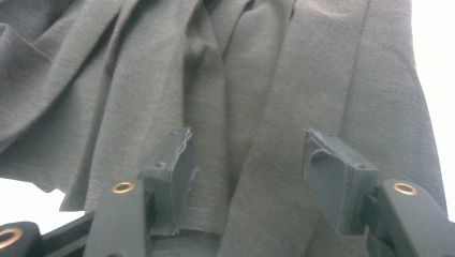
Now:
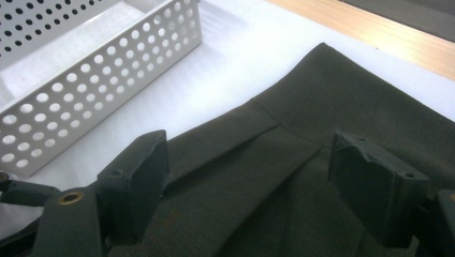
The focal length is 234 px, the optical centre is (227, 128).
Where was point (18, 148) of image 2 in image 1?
out of view
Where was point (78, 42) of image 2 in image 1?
out of view
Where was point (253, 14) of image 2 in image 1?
out of view
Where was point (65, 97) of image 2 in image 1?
out of view
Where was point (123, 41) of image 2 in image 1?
out of view
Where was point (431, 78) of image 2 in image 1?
out of view
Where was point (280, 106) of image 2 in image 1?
out of view
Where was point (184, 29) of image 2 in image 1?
out of view
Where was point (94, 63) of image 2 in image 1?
out of view
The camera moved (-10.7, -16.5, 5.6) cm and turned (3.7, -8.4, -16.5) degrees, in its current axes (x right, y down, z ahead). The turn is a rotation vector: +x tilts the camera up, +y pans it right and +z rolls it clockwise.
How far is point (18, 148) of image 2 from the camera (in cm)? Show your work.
In image 1: out of view, so can't triangulate
Depth ≈ 21.7 cm
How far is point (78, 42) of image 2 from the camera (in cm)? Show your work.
In image 1: out of view, so can't triangulate
Depth ≈ 35.1 cm
